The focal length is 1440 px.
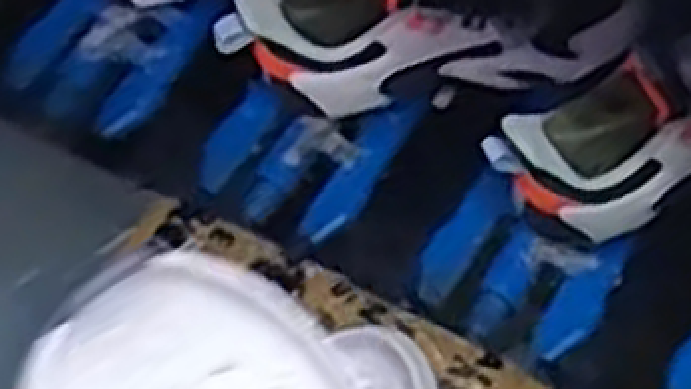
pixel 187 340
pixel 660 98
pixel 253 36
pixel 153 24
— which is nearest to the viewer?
pixel 187 340

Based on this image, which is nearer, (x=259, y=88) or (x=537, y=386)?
(x=537, y=386)

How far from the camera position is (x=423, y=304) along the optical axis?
74.5cm

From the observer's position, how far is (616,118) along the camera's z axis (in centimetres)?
67.1

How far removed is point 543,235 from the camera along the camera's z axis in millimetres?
732

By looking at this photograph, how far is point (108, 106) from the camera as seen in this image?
0.812 m

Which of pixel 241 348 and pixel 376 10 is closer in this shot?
pixel 241 348

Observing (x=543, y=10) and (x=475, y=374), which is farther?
(x=543, y=10)

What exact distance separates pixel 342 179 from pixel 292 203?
0.098 ft

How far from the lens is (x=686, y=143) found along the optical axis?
67.4 centimetres

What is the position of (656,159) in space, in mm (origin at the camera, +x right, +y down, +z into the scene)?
(147, -16, 676)

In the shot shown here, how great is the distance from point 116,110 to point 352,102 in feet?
0.459

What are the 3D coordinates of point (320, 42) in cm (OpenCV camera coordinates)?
(-1.2, -7.7, 73.2)

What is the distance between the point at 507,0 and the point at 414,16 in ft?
0.171

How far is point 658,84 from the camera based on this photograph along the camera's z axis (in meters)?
0.663

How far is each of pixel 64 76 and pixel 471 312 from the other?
275mm

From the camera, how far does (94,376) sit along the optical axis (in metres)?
0.331

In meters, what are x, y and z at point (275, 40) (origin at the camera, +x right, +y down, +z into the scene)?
(-0.036, -0.078, 0.738)

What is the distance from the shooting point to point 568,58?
760 millimetres

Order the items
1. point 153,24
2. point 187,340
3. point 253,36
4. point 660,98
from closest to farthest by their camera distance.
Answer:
1. point 187,340
2. point 660,98
3. point 253,36
4. point 153,24

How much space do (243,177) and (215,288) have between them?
438 mm

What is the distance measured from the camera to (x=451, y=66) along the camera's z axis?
0.752 meters
